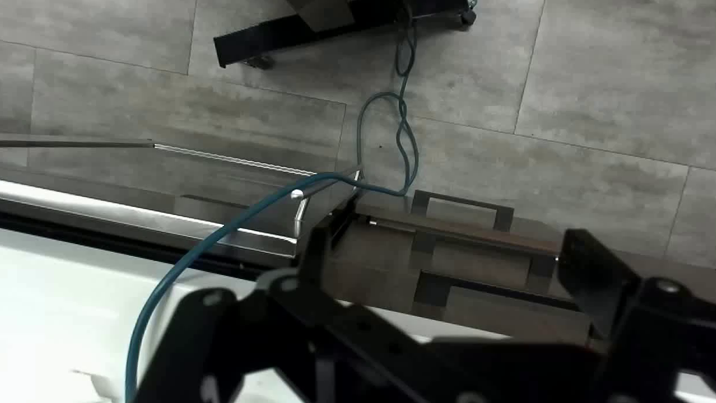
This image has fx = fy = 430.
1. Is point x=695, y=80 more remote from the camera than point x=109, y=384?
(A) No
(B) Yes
(B) Yes
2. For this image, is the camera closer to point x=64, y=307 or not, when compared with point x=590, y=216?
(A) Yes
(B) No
(A) Yes
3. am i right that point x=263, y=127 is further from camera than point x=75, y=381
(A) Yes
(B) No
(A) Yes
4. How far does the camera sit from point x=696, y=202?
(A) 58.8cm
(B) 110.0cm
(B) 110.0cm
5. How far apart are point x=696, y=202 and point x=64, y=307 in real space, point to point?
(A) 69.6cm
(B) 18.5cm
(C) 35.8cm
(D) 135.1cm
(D) 135.1cm
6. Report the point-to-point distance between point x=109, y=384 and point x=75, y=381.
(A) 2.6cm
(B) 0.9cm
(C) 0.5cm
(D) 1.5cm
(A) 2.6cm
